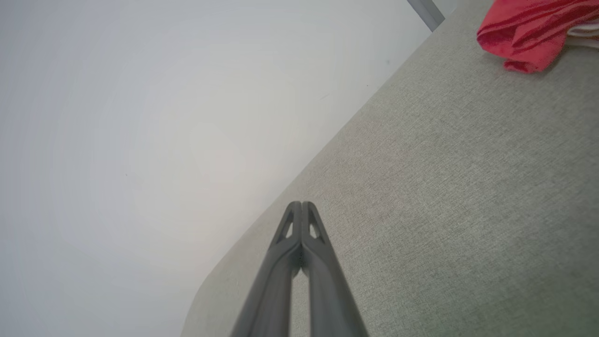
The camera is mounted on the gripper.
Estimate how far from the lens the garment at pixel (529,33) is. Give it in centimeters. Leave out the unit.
14.8
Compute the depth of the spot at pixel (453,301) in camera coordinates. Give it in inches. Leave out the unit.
5.6
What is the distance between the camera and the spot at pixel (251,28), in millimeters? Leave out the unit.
456
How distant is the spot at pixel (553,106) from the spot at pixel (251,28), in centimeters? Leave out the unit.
47.4
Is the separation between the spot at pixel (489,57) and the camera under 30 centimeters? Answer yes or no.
yes
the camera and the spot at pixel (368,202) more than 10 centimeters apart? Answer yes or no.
yes
